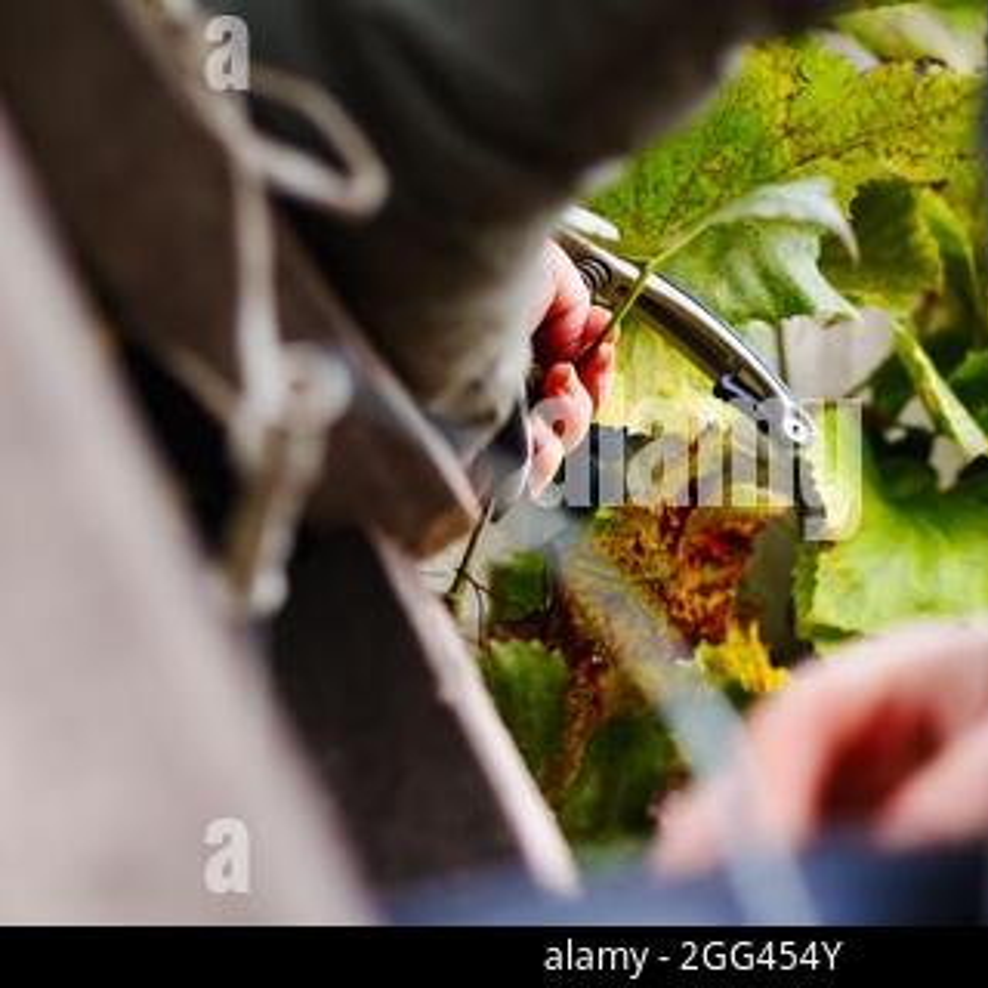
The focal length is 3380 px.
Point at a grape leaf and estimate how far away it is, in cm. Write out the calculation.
Location: (798, 143)
Opposite edges: (594, 202), (977, 94)
Size in the image = √((977 - 594)² + (202 - 94)²) = 398 px
Actual size ≈ 13.0 cm
Distance = focal length × actual size / size in the image = 3380 × 13.0 / 398 = 110.4 cm
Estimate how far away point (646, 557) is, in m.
1.065
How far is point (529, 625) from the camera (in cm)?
108.9
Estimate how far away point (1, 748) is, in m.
0.502
